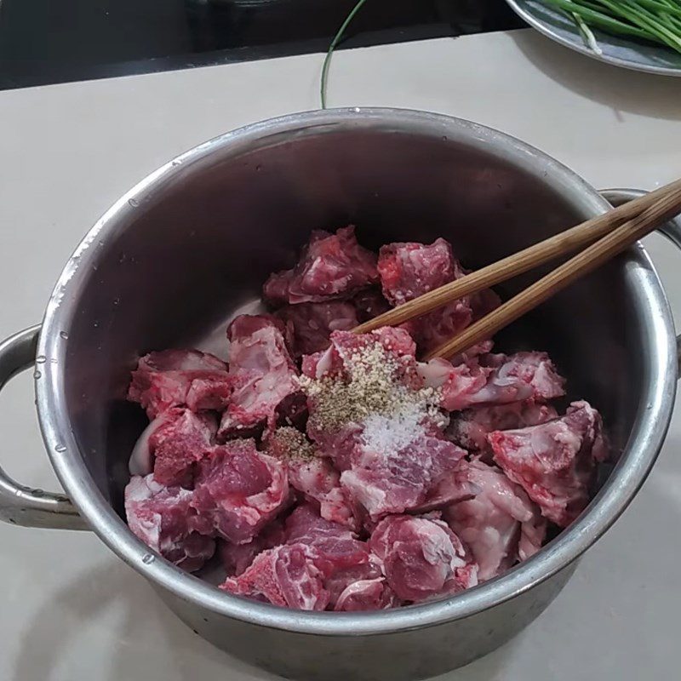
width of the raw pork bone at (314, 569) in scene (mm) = 36
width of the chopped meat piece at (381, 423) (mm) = 51
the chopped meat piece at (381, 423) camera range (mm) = 522
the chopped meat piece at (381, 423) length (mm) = 79
